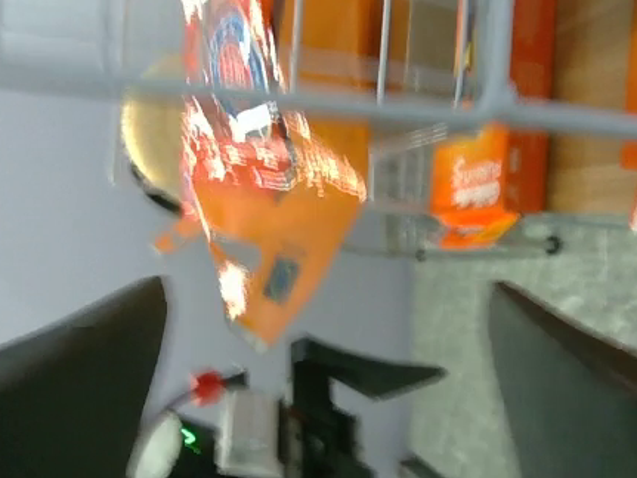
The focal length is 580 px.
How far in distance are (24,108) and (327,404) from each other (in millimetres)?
807

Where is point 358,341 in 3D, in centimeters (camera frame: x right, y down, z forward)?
(7.5, 19.0, 109.4)

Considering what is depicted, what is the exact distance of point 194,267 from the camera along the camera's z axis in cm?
101.9

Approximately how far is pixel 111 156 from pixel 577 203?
34.56 inches

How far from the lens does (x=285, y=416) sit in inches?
17.47

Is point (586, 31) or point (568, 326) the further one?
point (586, 31)

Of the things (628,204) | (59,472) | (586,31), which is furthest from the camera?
(586,31)

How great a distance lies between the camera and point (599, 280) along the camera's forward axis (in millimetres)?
615

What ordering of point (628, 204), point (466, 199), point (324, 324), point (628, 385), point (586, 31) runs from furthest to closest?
point (324, 324)
point (466, 199)
point (586, 31)
point (628, 204)
point (628, 385)

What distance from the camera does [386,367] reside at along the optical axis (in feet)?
1.594

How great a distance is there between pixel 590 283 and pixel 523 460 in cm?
57.3

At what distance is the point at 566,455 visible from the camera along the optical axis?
9.3 cm

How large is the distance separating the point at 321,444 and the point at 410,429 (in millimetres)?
672

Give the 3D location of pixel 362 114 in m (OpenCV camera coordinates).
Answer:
(0.006, -0.018, 0.084)

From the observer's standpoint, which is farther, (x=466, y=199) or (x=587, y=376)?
(x=466, y=199)

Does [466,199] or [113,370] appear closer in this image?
[113,370]

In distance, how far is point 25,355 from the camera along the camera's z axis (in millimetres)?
94

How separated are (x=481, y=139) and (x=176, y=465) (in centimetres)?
32.0

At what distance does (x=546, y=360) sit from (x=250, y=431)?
0.342m

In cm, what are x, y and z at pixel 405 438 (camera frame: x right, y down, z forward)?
(16.6, 37.7, 110.7)

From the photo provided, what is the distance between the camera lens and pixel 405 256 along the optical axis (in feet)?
3.676

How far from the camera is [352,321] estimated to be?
109.1 centimetres

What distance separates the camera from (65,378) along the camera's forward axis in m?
0.098
